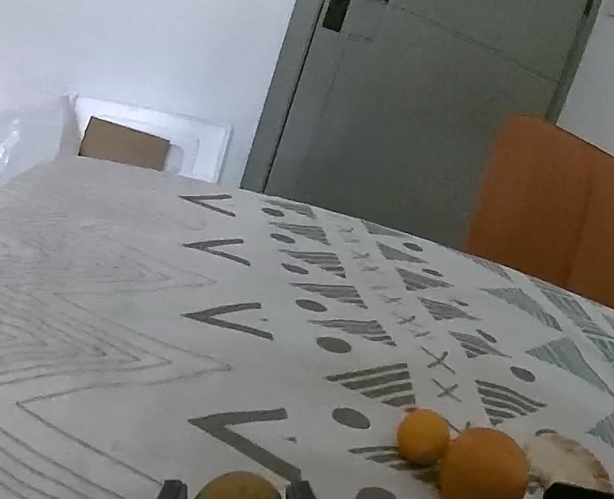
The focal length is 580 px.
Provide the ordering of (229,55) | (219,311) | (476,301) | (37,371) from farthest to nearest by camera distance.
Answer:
(229,55) → (476,301) → (219,311) → (37,371)

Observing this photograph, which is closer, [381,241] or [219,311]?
[219,311]

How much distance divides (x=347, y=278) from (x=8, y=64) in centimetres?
149.3

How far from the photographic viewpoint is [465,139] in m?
1.738

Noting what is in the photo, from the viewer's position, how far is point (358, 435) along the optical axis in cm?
23.8

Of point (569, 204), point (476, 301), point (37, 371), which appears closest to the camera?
point (37, 371)

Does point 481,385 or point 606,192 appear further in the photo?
point 606,192

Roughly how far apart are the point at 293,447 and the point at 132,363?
75mm

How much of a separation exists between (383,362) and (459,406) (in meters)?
0.048

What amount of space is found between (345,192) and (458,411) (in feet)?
4.888

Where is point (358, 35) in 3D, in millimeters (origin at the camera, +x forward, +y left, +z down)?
(1582, -157, -614)

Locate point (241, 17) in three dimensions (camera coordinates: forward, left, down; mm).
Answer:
(1526, 164, -652)

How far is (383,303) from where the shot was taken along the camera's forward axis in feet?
1.198

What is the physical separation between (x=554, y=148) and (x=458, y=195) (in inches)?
39.45

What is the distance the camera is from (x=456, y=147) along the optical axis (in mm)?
1743

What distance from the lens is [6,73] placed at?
146.9cm

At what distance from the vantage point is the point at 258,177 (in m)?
1.704

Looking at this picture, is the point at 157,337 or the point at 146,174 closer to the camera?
the point at 157,337

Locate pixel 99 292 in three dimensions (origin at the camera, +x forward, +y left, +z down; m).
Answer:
(0.274, 0.102, 0.020)

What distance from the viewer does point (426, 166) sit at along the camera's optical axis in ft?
5.757

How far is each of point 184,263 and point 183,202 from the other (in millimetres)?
103

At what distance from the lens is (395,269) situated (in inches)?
17.09

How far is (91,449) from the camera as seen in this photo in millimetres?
179
